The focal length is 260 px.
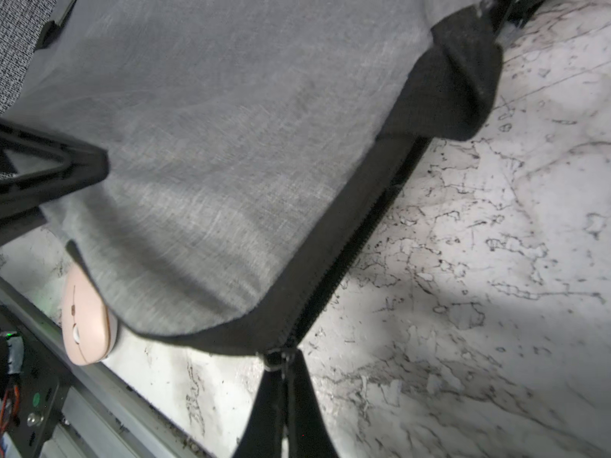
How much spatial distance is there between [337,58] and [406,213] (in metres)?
0.087

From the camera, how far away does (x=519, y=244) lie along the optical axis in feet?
0.413

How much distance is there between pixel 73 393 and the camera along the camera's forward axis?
226 millimetres

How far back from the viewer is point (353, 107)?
138 millimetres

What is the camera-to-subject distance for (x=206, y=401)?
17.3 cm

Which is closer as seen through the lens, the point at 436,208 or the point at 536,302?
the point at 536,302

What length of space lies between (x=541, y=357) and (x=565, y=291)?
0.092 feet

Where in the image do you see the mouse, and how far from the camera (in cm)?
[86,321], 20.8 cm

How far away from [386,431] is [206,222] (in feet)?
0.418

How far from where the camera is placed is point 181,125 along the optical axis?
0.409 ft

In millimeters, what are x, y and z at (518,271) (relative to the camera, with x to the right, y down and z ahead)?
(97, 18, 124)

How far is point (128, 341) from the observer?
214 mm

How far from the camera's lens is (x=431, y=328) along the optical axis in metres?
0.132

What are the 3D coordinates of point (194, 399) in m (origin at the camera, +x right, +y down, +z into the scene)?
(-0.078, 0.112, 0.176)

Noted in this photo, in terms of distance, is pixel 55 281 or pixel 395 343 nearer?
pixel 395 343

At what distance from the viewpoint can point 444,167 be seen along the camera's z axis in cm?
14.6

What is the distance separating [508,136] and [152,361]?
0.902ft
